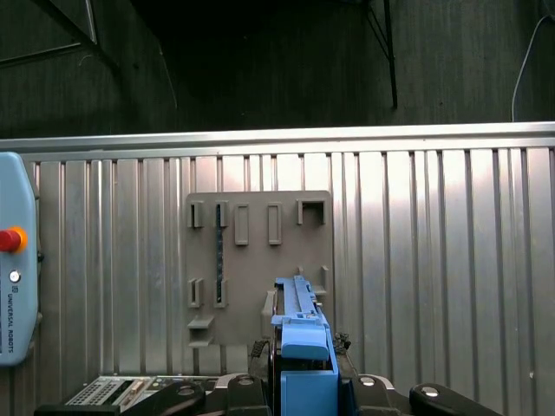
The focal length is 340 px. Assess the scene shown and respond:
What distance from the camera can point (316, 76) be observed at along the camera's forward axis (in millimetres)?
1311

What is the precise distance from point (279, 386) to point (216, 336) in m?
0.384

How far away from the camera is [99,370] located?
1.634 feet

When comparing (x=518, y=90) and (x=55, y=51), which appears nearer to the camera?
(x=55, y=51)

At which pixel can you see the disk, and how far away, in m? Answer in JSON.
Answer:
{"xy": [299, 333], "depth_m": 0.131}

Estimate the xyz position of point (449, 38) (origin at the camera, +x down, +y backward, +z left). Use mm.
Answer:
(-662, -1295, -657)

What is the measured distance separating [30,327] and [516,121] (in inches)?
61.36

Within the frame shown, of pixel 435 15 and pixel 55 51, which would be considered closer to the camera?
pixel 55 51

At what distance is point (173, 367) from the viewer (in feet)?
1.618

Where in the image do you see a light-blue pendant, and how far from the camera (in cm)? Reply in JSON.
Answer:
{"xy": [13, 261], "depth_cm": 46.2}

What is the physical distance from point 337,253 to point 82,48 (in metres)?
1.200

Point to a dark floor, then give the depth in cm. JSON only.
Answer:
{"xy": [261, 70], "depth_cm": 132.4}

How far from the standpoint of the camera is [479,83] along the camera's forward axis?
128.4 centimetres

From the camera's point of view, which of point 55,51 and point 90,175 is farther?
point 55,51

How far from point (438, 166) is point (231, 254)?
0.322 m

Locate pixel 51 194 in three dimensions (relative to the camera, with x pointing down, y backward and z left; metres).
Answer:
(-0.026, -0.509, 0.338)

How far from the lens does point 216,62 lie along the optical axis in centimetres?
133.5

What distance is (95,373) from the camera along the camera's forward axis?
498mm

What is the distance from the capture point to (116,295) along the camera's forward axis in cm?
50.1

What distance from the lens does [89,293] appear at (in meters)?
0.503
